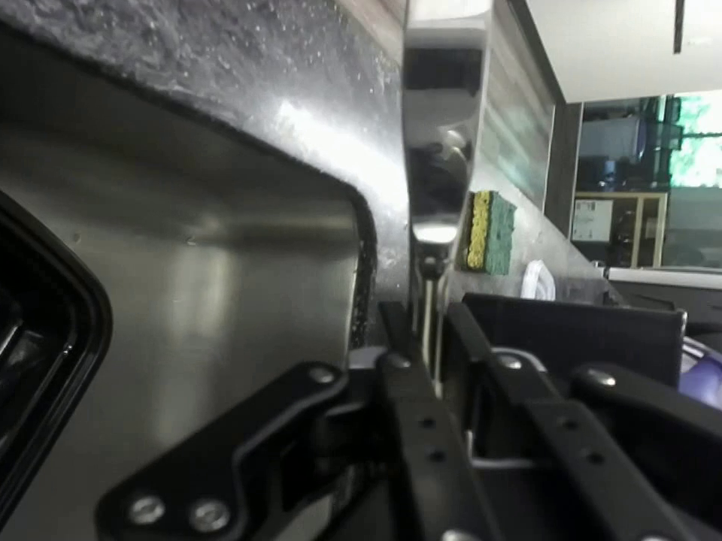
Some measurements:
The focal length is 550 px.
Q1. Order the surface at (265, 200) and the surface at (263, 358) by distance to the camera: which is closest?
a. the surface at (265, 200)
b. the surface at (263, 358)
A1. a

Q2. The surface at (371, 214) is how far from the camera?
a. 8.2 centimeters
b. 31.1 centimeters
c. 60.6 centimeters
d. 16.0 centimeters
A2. b

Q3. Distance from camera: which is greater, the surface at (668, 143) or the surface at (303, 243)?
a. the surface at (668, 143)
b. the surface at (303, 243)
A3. a

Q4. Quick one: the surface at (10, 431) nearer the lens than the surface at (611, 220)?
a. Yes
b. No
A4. a

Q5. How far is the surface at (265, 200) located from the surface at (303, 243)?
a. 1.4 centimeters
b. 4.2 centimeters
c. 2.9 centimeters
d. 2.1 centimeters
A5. b

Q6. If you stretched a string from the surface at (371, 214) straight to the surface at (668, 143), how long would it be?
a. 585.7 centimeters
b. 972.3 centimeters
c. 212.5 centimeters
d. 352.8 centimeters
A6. a

